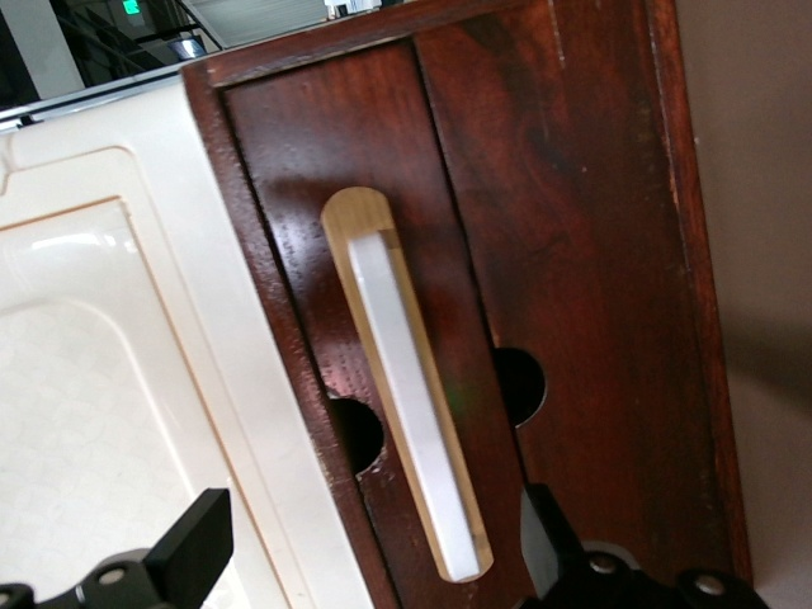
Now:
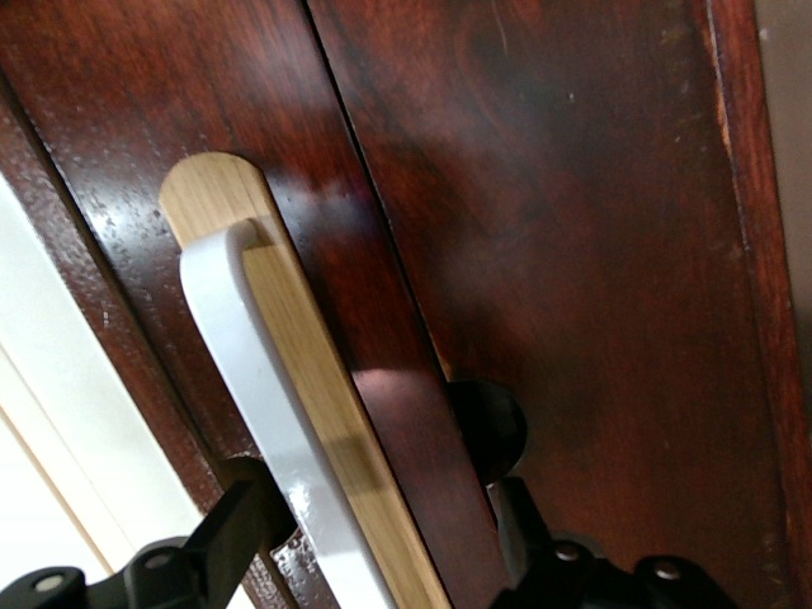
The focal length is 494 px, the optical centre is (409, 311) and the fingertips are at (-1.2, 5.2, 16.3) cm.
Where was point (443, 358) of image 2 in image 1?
[494, 331]
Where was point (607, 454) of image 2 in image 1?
[598, 406]
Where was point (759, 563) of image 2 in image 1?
[698, 493]
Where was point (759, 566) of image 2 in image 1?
[698, 495]
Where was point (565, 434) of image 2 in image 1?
[570, 390]
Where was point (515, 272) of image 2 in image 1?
[544, 276]
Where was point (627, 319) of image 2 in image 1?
[613, 311]
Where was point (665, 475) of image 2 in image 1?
[636, 423]
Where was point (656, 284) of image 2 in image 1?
[632, 289]
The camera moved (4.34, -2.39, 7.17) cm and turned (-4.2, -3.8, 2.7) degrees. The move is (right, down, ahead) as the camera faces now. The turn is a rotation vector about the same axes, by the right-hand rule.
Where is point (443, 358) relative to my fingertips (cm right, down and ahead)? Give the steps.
Same point in image 1: (494, 331)
Lens distortion: small
Without the rotation = (494, 331) rotated by (4.2, 3.8, -2.7) degrees = (528, 290)
Shift in x = 528 − 443 = 85 px
Pixels from centre = 528 − 409 = 119 px
Depth = (focal length × move right − pixels from centre × move ahead) / shift = (494 × 4.34 − 119 × 7.17) / 85 = (2143.96 − 853.23) / 85 = 1290.73 / 85 = 15.2 cm
Right of the camera = (x − centre x) × depth / focal length = (443 − 409) × 15.2 / 494 = 1.0 cm
Down from the camera = (y − centre y) × depth / focal length = (358 − 311) × 15.2 / 494 = 1.4 cm
Offset = (right, down, depth) − fingertips = (1.0, 1.4, 15.2) − (-1.2, 5.2, 16.3) = (2.2, -3.8, -1.1) cm
Between the fingers? no
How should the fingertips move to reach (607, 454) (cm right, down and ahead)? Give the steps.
Same point in image 1: (598, 406)
Lens distortion: small
Without the rotation = (598, 406) rotated by (4.2, 3.8, -2.7) degrees = (638, 361)
Shift in y = 361 − 454 = -93 px
Pixels from centre = 361 − 311 = 50 px
Depth = (focal length × move down − pixels from centre × move ahead) / shift = (494 × (-2.39) − 50 × 7.17) / (-93) = (-1180.66 − 358.5) / (-93) = -1539.16 / (-93) = 16.6 cm
Right of the camera = (x − centre x) × depth / focal length = (607 − 409) × 16.6 / 494 = 6.7 cm
Down from the camera = (y − centre y) × depth / focal length = (454 − 311) × 16.6 / 494 = 4.8 cm
Offset = (right, down, depth) − fingertips = (6.7, 4.8, 16.6) − (-1.2, 5.2, 16.3) = (7.9, -0.4, 0.3) cm
Between the fingers? no
